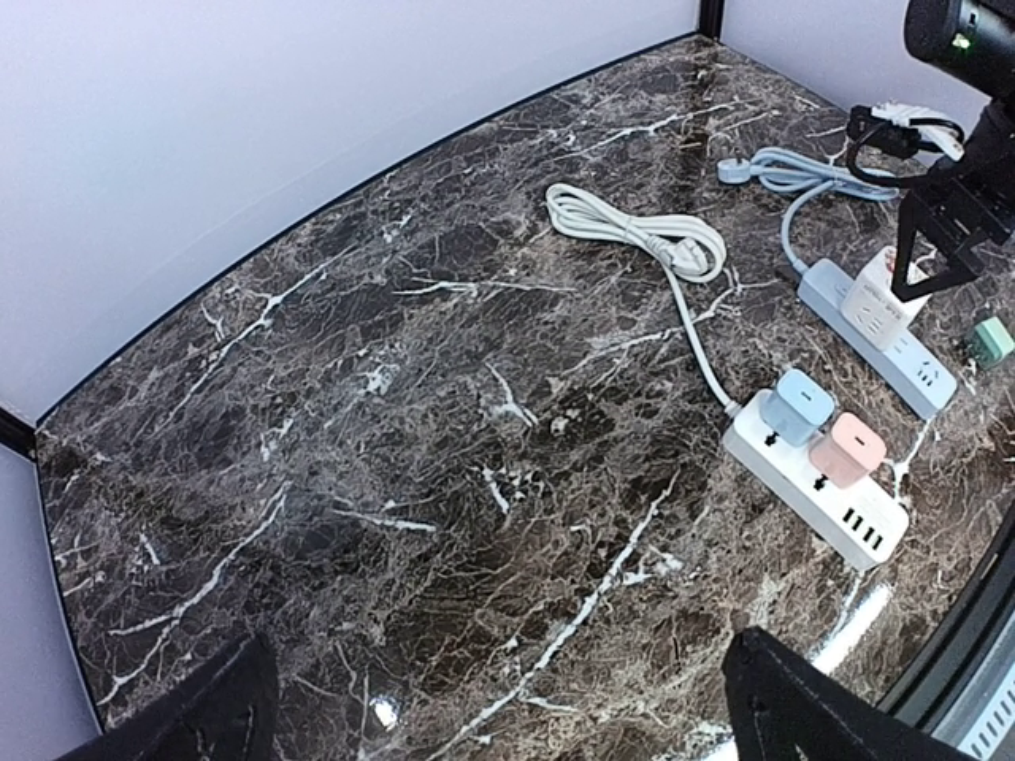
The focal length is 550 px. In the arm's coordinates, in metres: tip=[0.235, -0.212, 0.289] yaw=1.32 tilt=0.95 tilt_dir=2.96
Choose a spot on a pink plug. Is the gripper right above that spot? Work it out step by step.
Pink plug: at (850, 451)
Going straight down, the gripper lands at: (547, 670)
Error right in the picture ≈ 0.208 m
Error up in the picture ≈ 0.113 m
Picture right, in the arm's axes = (cos(yaw), sin(yaw)) = (cos(1.32), sin(1.32)) = (0.248, 0.969)
Picture up, in the arm's axes = (-sin(yaw), cos(yaw)) = (-0.969, 0.248)
Move = error right × picture right + error up × picture up = 0.208 × (0.248, 0.969) + 0.113 × (-0.969, 0.248) = (-0.058, 0.230) m
Target = tip + move = (0.235, -0.212) + (-0.058, 0.230) = (0.177, 0.018) m
Length of the move = √((-0.058)² + 0.230²) = 0.237 m
Lined up (within 0.02 m)? 0.237 ≥ 0.02, so no
